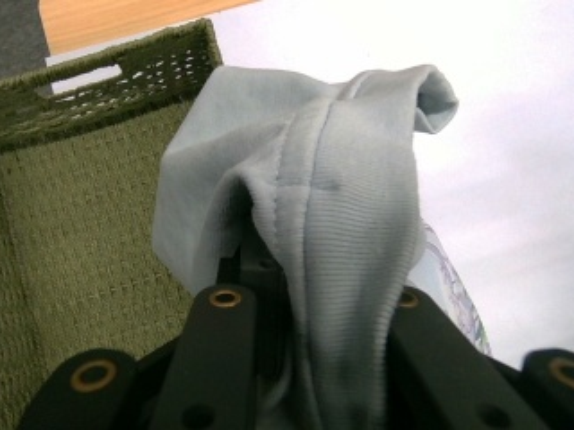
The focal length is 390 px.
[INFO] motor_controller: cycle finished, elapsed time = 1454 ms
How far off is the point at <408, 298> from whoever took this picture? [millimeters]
80 millimetres
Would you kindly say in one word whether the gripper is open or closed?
Closed
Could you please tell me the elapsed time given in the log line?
It was 1454 ms.
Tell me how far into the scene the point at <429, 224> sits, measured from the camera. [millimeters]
440 millimetres
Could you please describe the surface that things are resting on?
Things are resting on a white surface, with a light wooden edge visible at the top left.
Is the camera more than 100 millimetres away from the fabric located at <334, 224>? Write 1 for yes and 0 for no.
0
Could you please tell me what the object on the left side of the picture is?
It is a green woven basket with a handle opening in its rim.
